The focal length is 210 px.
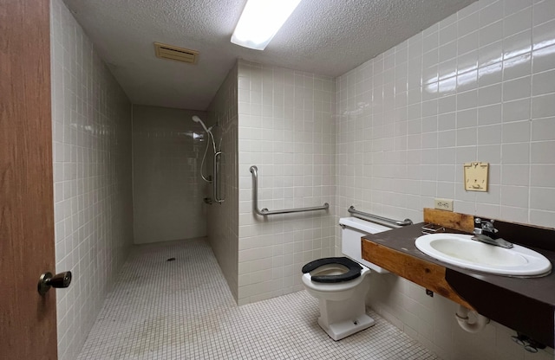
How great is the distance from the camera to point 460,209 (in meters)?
1.29

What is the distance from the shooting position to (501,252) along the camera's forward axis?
0.99 metres

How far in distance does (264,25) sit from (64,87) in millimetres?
1265

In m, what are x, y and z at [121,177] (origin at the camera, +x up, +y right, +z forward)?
(0.03, -1.94, 2.65)

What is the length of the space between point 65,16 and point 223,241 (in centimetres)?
215

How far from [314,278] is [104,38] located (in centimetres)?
233

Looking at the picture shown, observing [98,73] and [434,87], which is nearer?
[434,87]

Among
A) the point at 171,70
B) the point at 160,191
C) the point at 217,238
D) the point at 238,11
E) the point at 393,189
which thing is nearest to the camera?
the point at 238,11

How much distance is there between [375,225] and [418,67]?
122 cm

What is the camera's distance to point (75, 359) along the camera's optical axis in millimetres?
1323

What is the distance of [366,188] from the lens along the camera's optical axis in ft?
6.29

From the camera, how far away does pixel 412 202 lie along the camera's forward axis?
1.55m

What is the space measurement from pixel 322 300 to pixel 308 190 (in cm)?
97

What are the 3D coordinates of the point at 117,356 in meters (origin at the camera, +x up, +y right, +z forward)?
(-1.14, -1.03, 1.36)

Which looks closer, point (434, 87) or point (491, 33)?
point (491, 33)

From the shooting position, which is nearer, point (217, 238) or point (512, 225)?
point (512, 225)

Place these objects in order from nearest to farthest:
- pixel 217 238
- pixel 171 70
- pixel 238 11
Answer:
pixel 238 11, pixel 171 70, pixel 217 238

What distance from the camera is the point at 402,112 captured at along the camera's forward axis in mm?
1591

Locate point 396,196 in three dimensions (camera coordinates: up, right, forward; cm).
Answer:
(-13, 93, 165)

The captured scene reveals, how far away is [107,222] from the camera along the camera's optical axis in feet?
6.80

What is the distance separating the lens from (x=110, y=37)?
1565 millimetres

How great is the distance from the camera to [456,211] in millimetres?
1310

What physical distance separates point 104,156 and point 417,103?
2.66m
